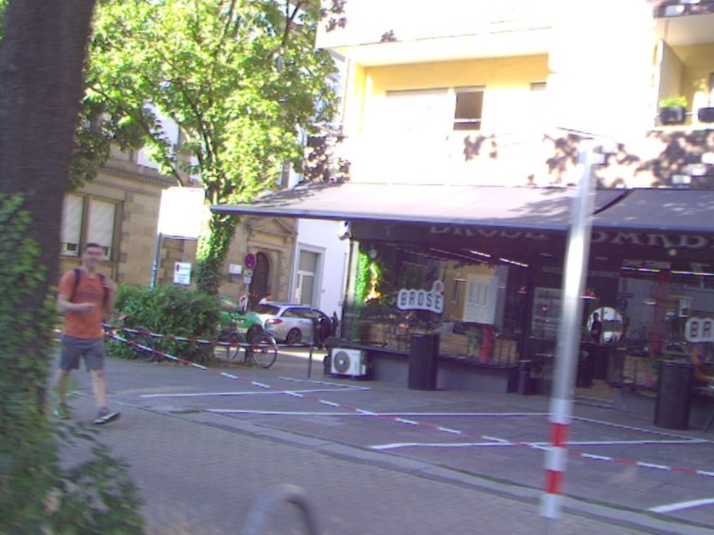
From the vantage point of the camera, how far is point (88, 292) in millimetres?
8513

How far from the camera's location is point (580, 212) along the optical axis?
436 inches

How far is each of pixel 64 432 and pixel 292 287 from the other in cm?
2561

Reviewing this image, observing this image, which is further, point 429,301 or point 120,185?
point 120,185

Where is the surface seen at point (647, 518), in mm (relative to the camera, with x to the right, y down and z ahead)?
(2376, 1976, 6367)

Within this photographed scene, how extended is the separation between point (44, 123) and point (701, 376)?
37.1 feet

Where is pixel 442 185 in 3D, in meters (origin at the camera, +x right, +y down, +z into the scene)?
(1.48, -1.32, 14.00)

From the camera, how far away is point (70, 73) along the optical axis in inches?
162

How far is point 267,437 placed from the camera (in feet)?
27.8

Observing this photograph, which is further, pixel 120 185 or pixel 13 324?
pixel 120 185

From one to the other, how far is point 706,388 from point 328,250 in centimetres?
2367

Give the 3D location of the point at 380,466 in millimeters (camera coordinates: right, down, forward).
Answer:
(220, 1775, 7483)

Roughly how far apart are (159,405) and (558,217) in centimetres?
559

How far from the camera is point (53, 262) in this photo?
4.06 m

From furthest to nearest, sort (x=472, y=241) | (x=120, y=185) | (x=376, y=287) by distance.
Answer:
1. (x=120, y=185)
2. (x=376, y=287)
3. (x=472, y=241)

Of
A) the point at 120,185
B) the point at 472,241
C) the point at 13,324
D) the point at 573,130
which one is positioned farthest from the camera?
the point at 120,185

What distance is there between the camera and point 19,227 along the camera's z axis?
3.99 meters

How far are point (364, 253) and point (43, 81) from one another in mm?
13034

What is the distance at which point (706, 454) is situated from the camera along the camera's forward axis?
9.74 m

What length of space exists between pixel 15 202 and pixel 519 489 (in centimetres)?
477

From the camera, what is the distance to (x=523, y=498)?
266 inches

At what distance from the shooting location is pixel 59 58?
413 centimetres

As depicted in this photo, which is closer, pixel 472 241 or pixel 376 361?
pixel 472 241
